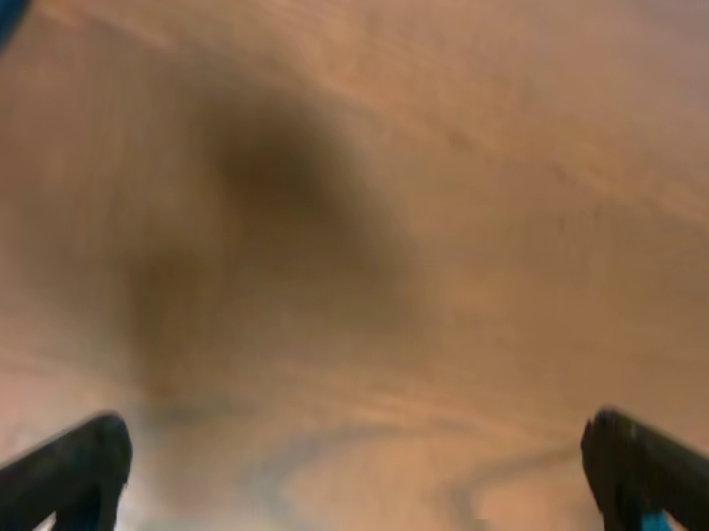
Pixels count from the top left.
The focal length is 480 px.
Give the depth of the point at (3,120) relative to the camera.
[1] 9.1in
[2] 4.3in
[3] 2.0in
[1] 9.1in
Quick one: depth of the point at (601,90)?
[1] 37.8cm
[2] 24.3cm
[1] 37.8cm
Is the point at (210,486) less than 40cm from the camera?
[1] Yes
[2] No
[1] Yes
